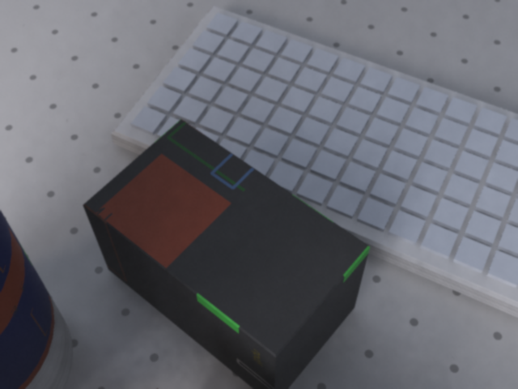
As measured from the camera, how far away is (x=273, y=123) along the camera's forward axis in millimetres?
439

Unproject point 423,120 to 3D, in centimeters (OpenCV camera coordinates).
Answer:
(10.2, -4.6, 43.9)

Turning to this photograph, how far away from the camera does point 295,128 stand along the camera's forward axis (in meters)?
0.440

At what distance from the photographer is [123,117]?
18.27 inches

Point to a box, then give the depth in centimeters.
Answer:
[228, 255], 32.8 centimeters

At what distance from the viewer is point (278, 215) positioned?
0.340 meters

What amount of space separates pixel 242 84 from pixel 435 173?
0.135 m

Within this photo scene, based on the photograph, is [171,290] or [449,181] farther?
[449,181]

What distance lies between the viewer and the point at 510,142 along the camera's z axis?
0.433m

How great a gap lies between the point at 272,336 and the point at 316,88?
19.9 cm

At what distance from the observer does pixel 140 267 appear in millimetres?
351

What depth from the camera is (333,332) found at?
37.9cm

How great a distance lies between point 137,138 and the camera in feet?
1.433

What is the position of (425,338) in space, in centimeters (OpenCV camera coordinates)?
(8.9, 7.7, 37.9)

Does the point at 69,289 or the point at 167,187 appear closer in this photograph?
the point at 167,187

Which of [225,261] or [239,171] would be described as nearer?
[225,261]

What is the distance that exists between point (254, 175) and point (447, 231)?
12.0cm

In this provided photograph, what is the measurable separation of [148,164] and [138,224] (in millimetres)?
35
